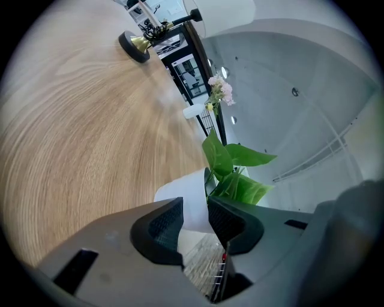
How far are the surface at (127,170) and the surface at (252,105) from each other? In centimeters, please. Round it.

517

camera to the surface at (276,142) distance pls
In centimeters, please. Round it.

299

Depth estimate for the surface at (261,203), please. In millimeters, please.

3709

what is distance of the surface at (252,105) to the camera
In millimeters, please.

3650

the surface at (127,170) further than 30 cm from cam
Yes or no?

no

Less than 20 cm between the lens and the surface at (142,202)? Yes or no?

yes

